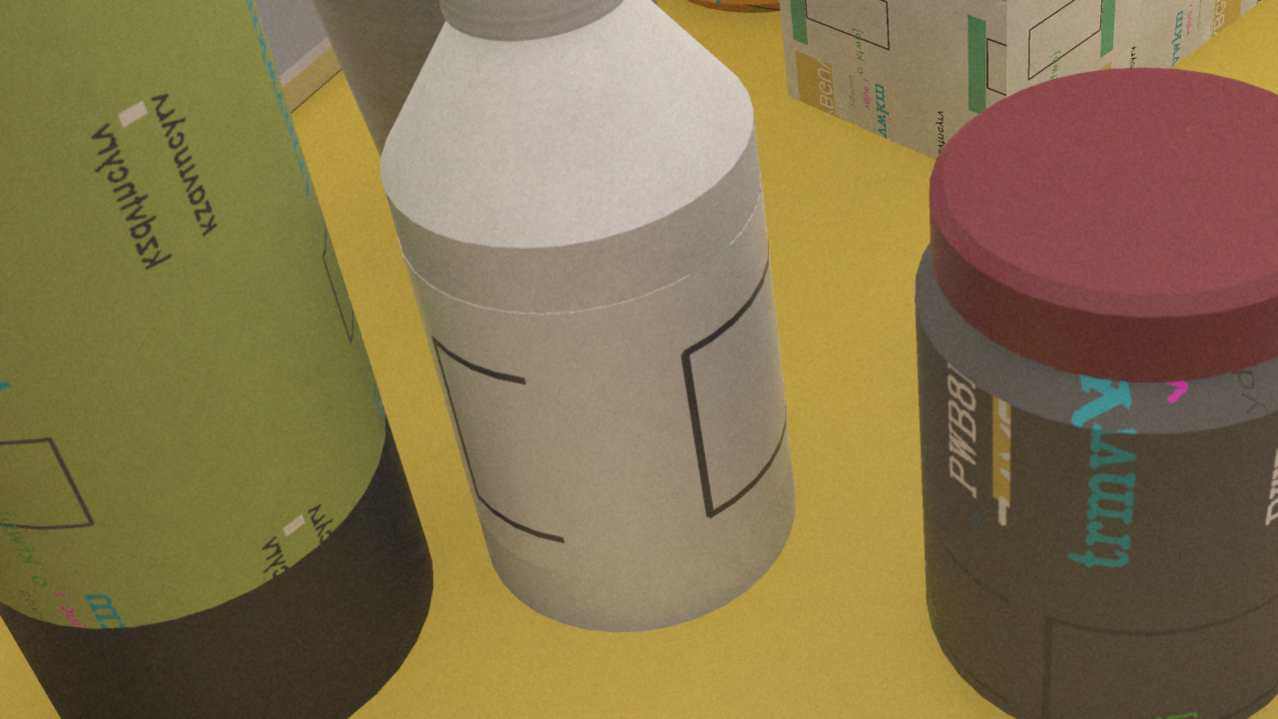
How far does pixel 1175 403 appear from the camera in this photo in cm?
22.1

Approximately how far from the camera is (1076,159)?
0.236 meters

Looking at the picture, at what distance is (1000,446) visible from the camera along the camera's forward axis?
0.774 feet

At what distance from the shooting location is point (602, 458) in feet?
0.908

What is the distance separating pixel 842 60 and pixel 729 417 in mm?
157

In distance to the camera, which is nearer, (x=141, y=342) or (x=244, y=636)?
(x=141, y=342)

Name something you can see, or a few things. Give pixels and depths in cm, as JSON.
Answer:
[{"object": "jar", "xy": [1105, 397], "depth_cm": 22.3}]

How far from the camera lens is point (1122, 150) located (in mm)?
236

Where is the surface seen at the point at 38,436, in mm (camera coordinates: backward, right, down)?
(-241, -87, 11)

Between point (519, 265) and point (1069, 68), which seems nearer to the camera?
point (519, 265)

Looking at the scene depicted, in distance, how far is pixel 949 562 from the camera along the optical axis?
10.48 inches

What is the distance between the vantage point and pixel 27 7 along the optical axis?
204mm

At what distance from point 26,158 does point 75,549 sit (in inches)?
2.77

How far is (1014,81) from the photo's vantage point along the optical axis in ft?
1.228

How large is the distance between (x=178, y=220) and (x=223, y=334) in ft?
0.068

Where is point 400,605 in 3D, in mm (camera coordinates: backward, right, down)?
(-303, -43, 45)

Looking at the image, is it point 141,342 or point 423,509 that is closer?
point 141,342

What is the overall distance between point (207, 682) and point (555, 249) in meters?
0.098
